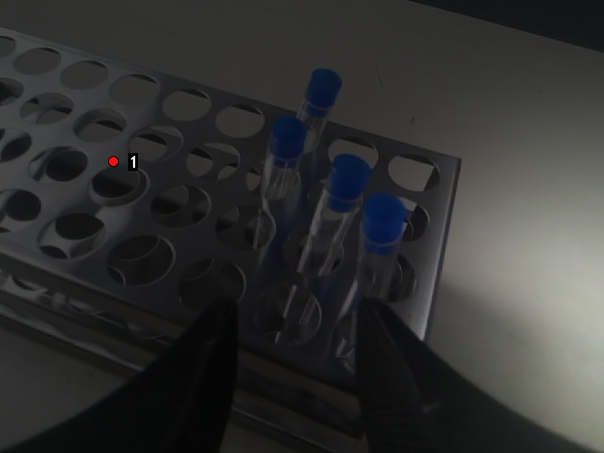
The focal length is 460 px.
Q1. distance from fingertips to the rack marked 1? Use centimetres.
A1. 10.4 cm

